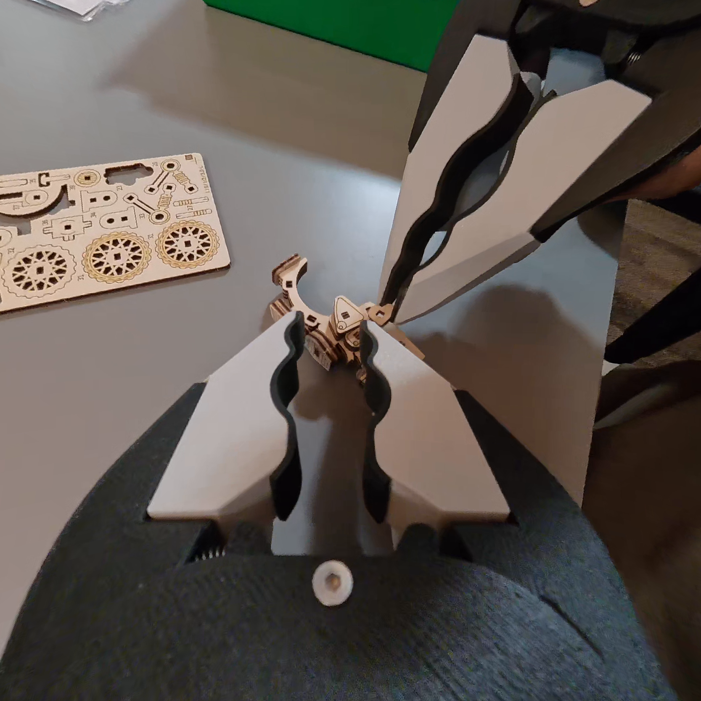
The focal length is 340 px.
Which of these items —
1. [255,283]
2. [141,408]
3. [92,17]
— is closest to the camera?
[141,408]

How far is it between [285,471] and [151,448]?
0.102 feet

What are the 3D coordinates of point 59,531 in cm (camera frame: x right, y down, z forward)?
(-11.6, 7.2, 12.9)

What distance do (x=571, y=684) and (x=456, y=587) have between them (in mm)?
15

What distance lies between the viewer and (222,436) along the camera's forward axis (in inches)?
3.06

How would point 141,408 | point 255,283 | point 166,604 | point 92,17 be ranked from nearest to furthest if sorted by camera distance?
point 166,604 < point 141,408 < point 255,283 < point 92,17

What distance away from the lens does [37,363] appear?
0.501 ft

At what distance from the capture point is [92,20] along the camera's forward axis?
25.4 cm

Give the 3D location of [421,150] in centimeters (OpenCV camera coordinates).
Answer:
(2.7, -7.8, 13.5)

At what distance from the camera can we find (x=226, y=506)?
6.3 centimetres

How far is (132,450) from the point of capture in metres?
0.073

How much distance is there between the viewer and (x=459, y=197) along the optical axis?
0.151 meters

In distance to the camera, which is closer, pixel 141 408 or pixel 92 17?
pixel 141 408

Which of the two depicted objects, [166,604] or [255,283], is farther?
[255,283]

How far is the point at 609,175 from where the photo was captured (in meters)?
0.099

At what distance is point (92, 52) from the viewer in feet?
0.788

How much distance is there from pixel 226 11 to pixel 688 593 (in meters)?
0.483

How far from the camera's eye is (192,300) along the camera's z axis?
0.177m

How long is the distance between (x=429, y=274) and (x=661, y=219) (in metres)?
1.886

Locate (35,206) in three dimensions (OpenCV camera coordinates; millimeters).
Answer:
(-175, -80, 182)

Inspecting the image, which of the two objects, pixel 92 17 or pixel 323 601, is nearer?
pixel 323 601

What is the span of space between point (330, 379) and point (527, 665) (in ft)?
0.444

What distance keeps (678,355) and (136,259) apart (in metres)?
1.532
